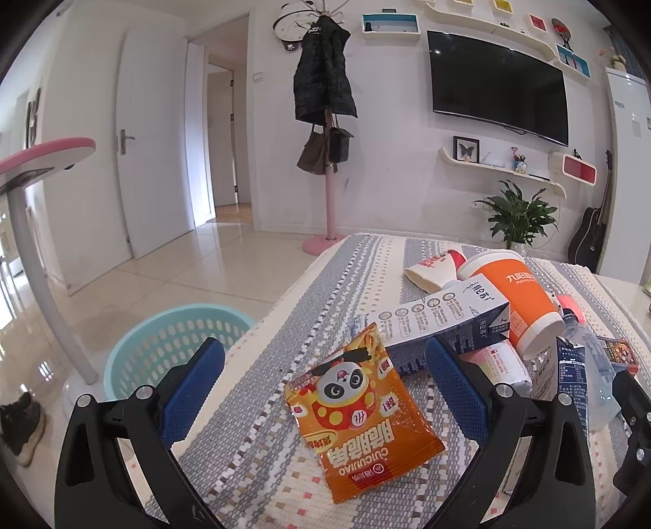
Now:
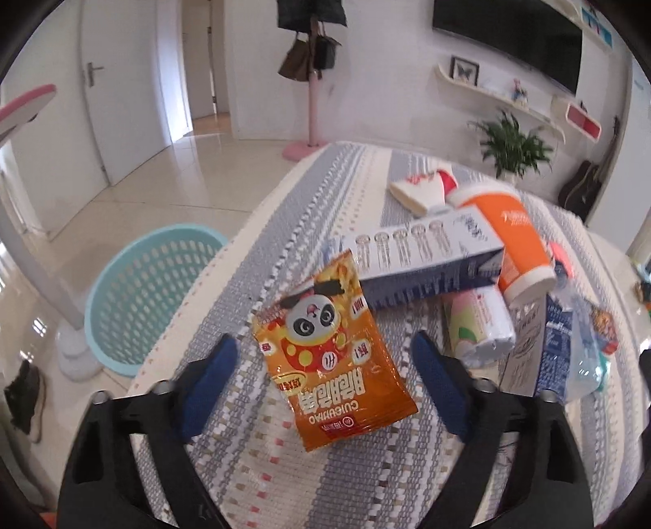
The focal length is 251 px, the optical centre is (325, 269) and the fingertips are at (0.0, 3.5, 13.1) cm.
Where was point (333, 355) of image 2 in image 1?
[363, 413]
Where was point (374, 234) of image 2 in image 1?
[395, 310]
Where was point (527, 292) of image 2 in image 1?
[537, 340]
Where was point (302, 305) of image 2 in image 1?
[333, 372]
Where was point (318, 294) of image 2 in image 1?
[347, 361]
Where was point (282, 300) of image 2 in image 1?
[313, 369]
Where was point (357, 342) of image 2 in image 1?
[384, 397]
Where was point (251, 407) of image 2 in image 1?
[280, 464]
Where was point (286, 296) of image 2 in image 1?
[317, 366]
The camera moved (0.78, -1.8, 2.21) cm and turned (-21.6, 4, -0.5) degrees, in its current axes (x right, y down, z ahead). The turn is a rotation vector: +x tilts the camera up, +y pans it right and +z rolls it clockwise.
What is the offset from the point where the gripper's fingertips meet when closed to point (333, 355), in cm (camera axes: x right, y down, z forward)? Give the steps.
Same point in image 1: (363, 413)
Lens distortion: too large to triangulate
Estimated depth ≈ 14.3 cm
Right of the camera ≈ 0.5 cm
Down from the camera ≈ 5.2 cm
Offset = (right, down, depth) − fingertips = (0.5, 5.2, 14.3) − (0.0, 3.5, 13.1) = (0.5, 1.7, 1.2) cm
Between the fingers? no
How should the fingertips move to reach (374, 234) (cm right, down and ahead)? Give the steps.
Same point in image 1: (395, 310)
Lens distortion: too large to triangulate
Estimated depth ≈ 19.4 cm
Right of the camera = (x − centre x) × depth / focal length = (374 − 325) × 19.4 / 251 = 3.8 cm
Down from the camera = (y − centre y) × depth / focal length = (234 − 269) × 19.4 / 251 = -2.7 cm
Offset = (right, down, depth) − fingertips = (3.8, -2.7, 19.4) − (0.0, 3.5, 13.1) = (3.8, -6.2, 6.3) cm
Between the fingers? no
